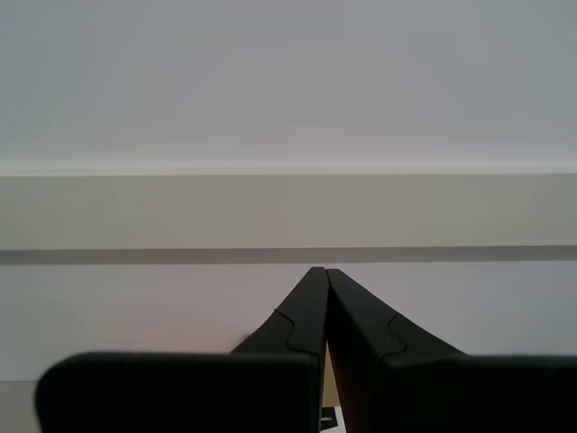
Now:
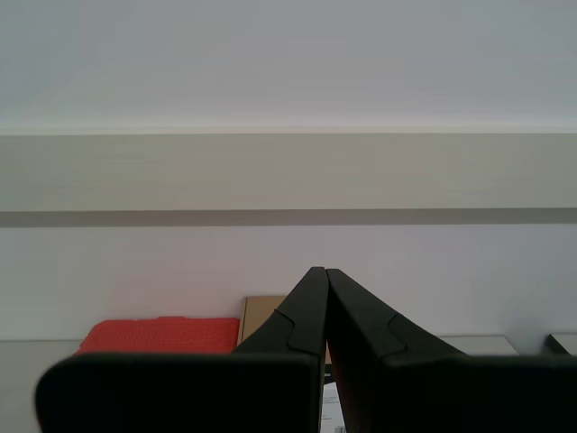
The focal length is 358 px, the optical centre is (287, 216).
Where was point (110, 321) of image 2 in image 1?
out of view
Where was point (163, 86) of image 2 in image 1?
out of view
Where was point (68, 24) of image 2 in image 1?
out of view
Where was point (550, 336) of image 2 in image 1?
out of view
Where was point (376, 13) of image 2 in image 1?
out of view
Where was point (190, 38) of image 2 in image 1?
out of view
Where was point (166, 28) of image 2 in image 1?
out of view
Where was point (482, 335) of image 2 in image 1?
out of view
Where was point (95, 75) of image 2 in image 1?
out of view
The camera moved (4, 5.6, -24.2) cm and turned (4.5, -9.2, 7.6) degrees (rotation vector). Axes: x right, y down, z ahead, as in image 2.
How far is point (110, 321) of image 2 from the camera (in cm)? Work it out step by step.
Match in image 1: out of view, so can't triangulate
Depth ≈ 54.1 cm
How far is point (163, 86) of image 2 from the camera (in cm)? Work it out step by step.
Match in image 1: out of view, so can't triangulate
Depth ≈ 42.7 cm
